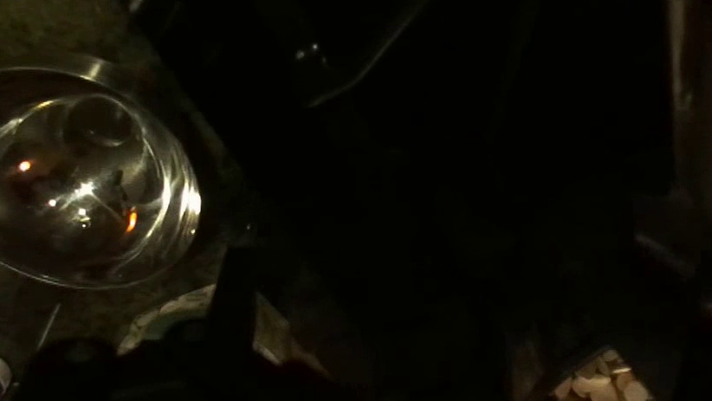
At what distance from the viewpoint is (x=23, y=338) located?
0.426 metres

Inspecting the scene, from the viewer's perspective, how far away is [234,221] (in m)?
0.362

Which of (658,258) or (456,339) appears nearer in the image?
(658,258)

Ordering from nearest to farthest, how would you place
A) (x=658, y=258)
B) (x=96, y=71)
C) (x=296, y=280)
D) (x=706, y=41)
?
(x=706, y=41) < (x=658, y=258) < (x=96, y=71) < (x=296, y=280)

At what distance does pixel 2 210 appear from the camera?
29.1 centimetres

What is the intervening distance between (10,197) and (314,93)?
6.23 inches

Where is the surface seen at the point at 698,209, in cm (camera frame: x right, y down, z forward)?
(9.3, 0.2, 18.2)

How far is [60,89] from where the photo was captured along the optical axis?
27.7 cm

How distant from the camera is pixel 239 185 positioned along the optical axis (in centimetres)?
34.6

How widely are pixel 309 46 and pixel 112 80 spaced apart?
9.2 centimetres

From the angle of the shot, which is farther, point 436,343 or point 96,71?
point 436,343

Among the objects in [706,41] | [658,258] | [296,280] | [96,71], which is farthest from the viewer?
[296,280]

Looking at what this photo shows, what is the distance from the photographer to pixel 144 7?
27.9 cm

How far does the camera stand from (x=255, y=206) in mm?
354

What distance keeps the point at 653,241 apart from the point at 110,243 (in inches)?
9.28

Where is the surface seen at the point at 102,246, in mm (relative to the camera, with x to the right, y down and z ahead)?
(-126, 23, 306)

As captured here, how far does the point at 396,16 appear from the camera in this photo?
238 millimetres

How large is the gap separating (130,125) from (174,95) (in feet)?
0.095

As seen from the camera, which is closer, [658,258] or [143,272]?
[658,258]

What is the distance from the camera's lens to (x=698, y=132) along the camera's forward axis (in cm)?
16.3

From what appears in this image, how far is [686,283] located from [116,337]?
0.351 m

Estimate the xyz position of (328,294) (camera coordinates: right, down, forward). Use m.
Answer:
(-0.018, 0.059, 0.397)
